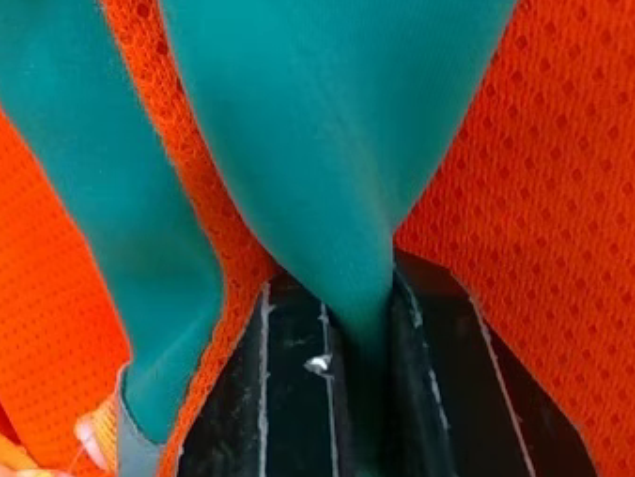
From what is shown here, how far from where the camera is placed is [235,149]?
0.238 ft

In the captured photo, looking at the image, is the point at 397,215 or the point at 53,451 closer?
the point at 397,215

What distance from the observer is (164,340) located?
4.10 inches

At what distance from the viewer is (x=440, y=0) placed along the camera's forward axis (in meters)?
0.073

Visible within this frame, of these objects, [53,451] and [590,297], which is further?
[53,451]

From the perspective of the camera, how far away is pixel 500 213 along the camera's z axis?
9.5 centimetres

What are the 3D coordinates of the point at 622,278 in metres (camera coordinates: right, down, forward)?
(0.039, 0.005, 0.096)

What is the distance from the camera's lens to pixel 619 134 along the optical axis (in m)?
0.086

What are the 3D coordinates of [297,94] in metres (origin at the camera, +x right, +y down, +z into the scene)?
(-0.002, -0.014, 0.070)

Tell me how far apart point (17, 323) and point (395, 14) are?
0.312 ft

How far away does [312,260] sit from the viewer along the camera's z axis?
7.6 centimetres

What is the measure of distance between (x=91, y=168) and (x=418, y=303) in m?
0.042

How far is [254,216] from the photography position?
77mm

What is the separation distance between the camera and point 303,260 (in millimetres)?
76

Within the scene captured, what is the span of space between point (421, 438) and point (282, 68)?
3.6 centimetres

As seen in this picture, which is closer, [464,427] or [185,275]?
[464,427]

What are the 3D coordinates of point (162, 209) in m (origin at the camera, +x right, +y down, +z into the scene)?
(-0.019, -0.004, 0.088)

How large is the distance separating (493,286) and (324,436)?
4.3 cm

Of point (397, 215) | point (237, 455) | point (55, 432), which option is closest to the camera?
point (237, 455)

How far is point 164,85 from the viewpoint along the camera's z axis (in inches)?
3.14

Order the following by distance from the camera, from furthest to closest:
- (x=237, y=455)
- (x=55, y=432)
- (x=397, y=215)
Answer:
(x=55, y=432)
(x=397, y=215)
(x=237, y=455)
